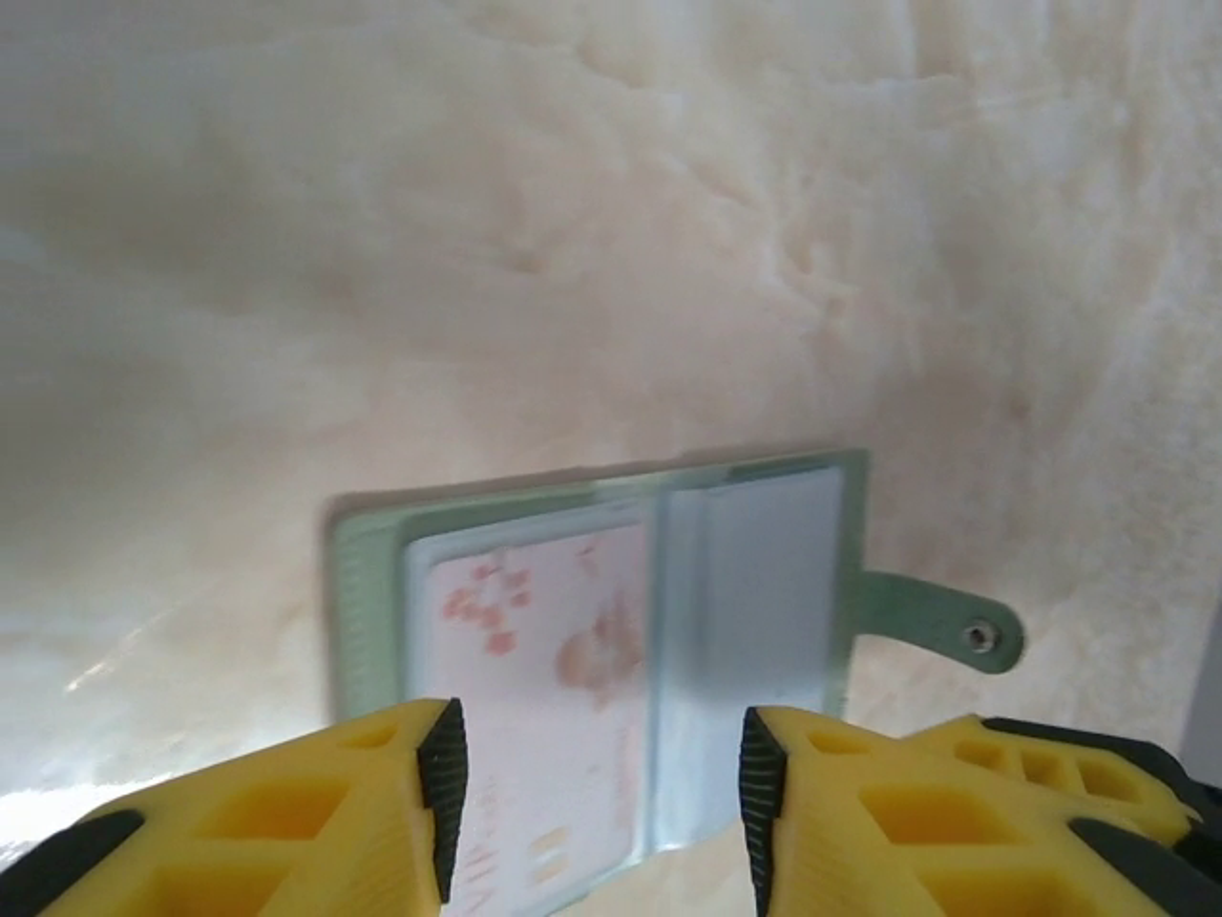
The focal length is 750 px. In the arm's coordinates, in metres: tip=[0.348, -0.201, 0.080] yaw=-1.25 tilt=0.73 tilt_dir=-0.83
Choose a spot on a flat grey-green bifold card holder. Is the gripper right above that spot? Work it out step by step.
Flat grey-green bifold card holder: pixel (359, 595)
Spot straight below the gripper: (386, 596)
Error right in the image ≈ -0.005 m
Error up in the image ≈ 0.002 m
Image right, in the arm's axes = (cos(yaw), sin(yaw)) = (cos(-1.25), sin(-1.25)) = (0.315, -0.949)
Image up, in the arm's axes = (-sin(yaw), cos(yaw)) = (0.949, 0.315)
Move = error right × image right + error up × image up = -0.005 × (0.315, -0.949) + 0.002 × (0.949, 0.315) = (0.000, 0.005) m
New position = tip + move = (0.348, -0.201) + (0.000, 0.005) = (0.348, -0.196) m
Distance to move = √(0.000² + 0.005²) = 0.005 m
Lined up (within 0.02 m)? 0.005 < 0.02, so yes
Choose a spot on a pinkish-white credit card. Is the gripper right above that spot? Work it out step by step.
Pinkish-white credit card: pixel (537, 669)
Spot straight below the gripper: (386, 596)
Error right in the image ≈ 0.033 m
Error up in the image ≈ -0.024 m
Image right, in the arm's axes = (cos(yaw), sin(yaw)) = (cos(-1.25), sin(-1.25)) = (0.315, -0.949)
Image up, in the arm's axes = (-sin(yaw), cos(yaw)) = (0.949, 0.315)
Move = error right × image right + error up × image up = 0.033 × (0.315, -0.949) + (-0.024) × (0.949, 0.315) = (-0.012, -0.039) m
New position = tip + move = (0.348, -0.201) + (-0.012, -0.039) = (0.336, -0.240) m
Distance to move = √((-0.012)² + (-0.039)²) = 0.041 m
Lined up (within 0.02 m)? 0.041 ≥ 0.02, so no
